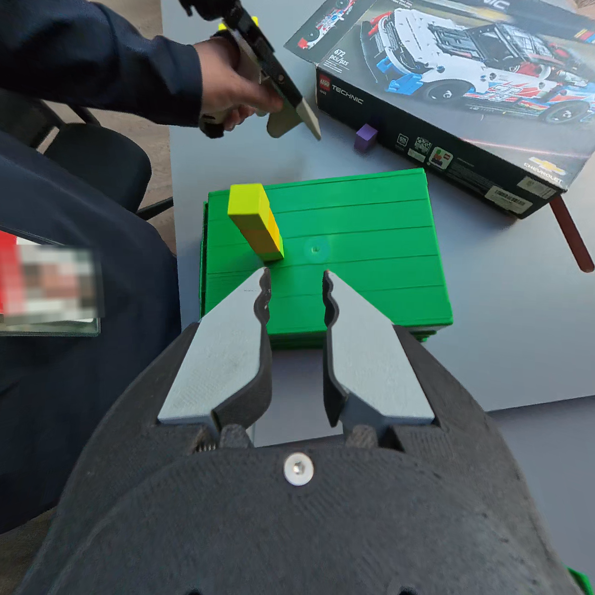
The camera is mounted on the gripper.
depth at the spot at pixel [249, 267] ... 286 millimetres
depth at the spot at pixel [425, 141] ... 363 millimetres
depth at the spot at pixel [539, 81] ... 338 millimetres
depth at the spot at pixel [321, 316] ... 266 millimetres
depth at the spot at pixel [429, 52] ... 368 millimetres
